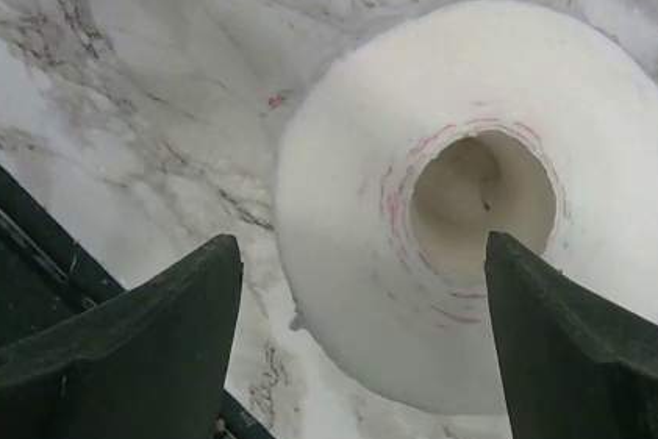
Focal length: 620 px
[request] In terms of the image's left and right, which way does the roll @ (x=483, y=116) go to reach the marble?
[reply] Left
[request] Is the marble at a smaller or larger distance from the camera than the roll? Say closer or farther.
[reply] Farther
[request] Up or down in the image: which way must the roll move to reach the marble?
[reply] Up
